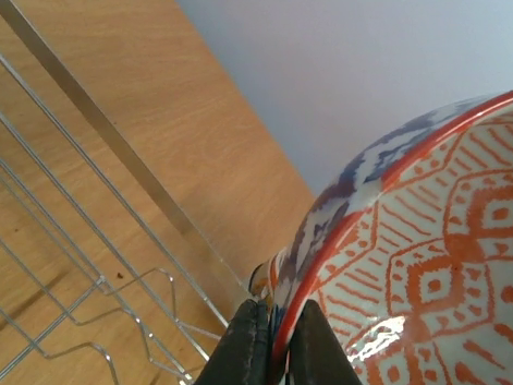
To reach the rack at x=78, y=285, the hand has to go left.
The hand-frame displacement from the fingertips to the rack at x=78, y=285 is 15.7 cm left, 15.1 cm down and 18.7 cm forward.
